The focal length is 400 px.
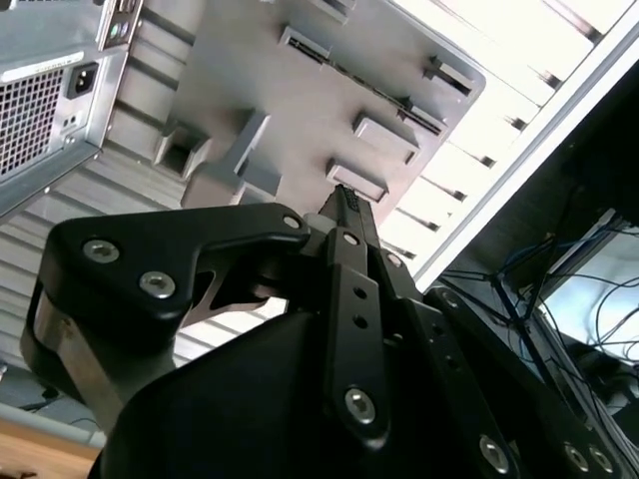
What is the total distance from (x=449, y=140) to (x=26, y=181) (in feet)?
1.086

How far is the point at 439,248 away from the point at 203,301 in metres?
0.346

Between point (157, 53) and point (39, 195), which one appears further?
point (157, 53)

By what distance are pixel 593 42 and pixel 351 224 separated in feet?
0.974

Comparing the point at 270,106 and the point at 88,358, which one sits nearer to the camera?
the point at 88,358

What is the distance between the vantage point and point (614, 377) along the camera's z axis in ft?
5.377

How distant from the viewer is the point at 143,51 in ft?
1.038

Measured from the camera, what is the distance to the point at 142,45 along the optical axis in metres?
0.314

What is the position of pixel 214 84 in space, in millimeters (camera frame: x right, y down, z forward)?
(-85, -125, 323)

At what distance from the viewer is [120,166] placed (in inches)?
14.56

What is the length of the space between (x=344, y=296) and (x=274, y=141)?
27.5 cm

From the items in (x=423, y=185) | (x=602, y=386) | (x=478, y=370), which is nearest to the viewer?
(x=478, y=370)

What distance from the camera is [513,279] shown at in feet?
4.494

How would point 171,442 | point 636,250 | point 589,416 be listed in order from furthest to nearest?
point 636,250 → point 589,416 → point 171,442

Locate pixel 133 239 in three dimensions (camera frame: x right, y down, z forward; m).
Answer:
(-0.039, 0.001, 0.083)

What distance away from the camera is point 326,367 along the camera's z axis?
7.1 cm

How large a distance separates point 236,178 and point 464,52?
0.211m

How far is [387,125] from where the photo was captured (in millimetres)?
333

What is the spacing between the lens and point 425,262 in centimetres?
41.7

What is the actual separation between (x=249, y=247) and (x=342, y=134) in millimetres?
256

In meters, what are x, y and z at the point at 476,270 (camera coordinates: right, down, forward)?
(0.570, 0.124, 1.419)

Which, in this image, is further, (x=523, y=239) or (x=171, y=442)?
(x=523, y=239)

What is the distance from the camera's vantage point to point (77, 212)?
398 mm
